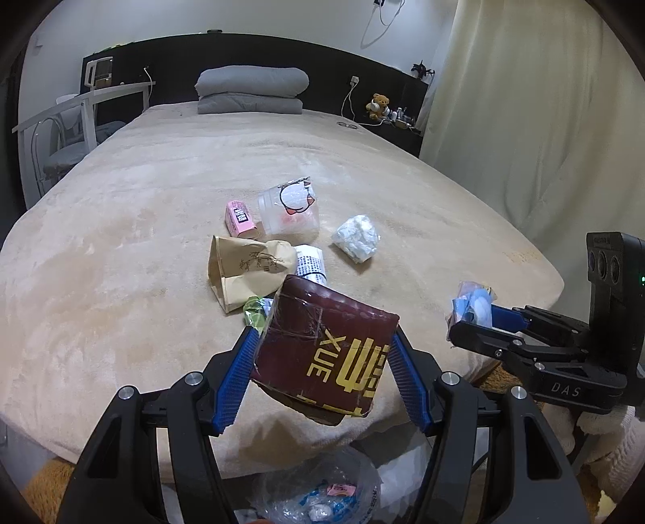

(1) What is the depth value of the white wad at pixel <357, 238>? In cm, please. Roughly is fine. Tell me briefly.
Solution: 31 centimeters.
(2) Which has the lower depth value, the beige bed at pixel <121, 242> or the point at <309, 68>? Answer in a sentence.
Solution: The beige bed at pixel <121, 242> is in front.
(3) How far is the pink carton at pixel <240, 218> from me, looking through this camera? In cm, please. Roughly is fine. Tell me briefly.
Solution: 31 centimeters or so.
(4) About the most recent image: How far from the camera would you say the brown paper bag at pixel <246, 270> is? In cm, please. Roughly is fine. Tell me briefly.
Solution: Looks like 25 centimeters.
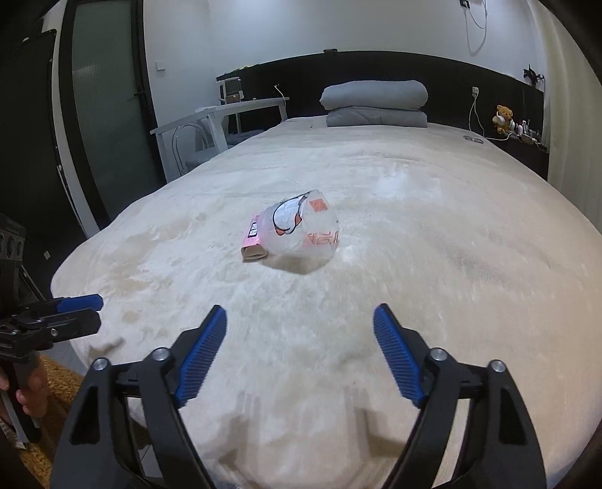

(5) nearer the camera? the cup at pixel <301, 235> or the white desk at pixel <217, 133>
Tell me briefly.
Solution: Going with the cup.
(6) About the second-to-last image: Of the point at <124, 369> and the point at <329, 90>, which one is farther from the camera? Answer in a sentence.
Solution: My answer is the point at <329, 90>.
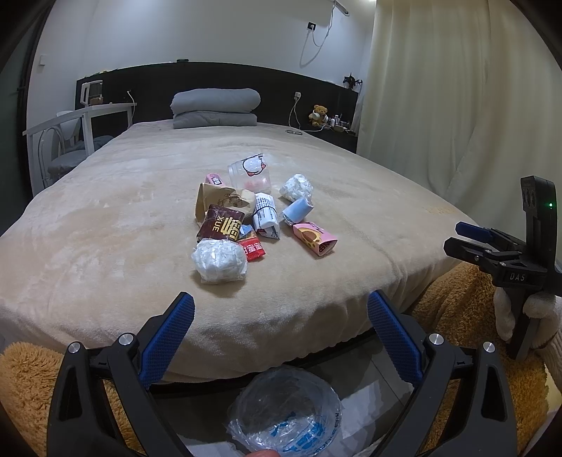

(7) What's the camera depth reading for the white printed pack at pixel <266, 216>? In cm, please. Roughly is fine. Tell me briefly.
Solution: 32 centimeters, roughly.
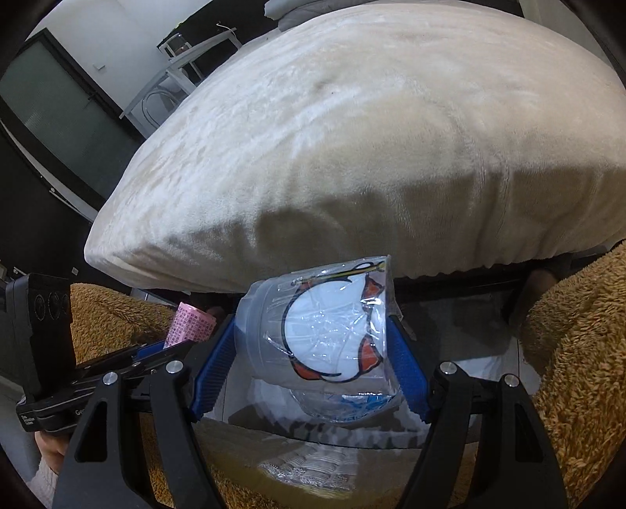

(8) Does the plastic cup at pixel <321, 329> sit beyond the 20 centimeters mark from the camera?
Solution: No
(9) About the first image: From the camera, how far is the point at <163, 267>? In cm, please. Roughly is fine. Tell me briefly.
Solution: Approximately 25 centimeters.
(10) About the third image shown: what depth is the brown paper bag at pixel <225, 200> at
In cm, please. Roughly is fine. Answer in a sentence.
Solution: That's 32 centimeters.
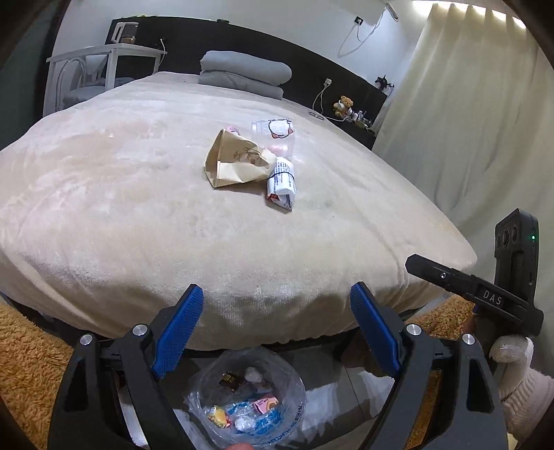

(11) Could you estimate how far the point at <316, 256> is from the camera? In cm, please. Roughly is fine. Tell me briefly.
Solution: Roughly 25 centimeters.
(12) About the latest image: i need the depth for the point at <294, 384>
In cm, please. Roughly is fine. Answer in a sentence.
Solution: The depth is 41 centimeters.
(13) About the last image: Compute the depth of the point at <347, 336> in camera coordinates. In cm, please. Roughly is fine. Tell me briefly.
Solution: 62 centimeters, roughly.
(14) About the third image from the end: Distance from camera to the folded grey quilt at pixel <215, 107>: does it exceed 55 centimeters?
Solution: Yes
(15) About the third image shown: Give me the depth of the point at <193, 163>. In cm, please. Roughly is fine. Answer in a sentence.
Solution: The depth is 53 centimeters.
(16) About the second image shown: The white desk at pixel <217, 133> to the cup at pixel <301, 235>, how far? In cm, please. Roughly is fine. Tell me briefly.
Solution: Close to 112 centimeters.
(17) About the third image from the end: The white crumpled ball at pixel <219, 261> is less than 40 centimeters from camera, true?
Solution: Yes
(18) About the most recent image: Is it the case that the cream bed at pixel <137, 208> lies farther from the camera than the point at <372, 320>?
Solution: Yes
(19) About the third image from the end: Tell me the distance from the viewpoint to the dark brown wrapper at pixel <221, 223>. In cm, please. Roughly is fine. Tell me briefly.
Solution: 27 centimeters from the camera.
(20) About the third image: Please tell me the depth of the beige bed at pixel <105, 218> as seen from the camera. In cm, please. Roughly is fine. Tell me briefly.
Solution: 28 centimeters, roughly.
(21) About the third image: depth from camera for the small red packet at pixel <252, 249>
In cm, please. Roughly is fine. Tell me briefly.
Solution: Estimated at 29 centimeters.
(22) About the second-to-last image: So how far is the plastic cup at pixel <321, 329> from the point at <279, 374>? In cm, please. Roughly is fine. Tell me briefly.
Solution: Approximately 3 centimeters.
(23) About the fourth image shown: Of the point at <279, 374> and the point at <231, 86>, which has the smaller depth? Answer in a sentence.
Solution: That would be the point at <279, 374>.
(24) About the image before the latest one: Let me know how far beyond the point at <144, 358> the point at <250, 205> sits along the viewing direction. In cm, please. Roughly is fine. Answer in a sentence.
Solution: The gap is 7 centimeters.
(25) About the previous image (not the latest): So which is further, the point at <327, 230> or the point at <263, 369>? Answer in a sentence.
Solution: It would be the point at <327, 230>.
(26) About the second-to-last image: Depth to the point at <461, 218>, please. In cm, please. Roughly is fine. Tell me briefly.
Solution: Maybe 16 centimeters.
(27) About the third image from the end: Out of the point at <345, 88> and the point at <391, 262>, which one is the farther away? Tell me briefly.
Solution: Probably the point at <345, 88>.
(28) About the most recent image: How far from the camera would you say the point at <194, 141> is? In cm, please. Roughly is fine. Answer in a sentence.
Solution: That's 33 centimeters.
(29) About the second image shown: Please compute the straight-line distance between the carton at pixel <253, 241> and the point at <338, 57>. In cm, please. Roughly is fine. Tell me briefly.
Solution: Roughly 188 centimeters in a straight line.
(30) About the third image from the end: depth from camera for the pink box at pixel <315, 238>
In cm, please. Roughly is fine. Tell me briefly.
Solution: 31 centimeters, roughly.
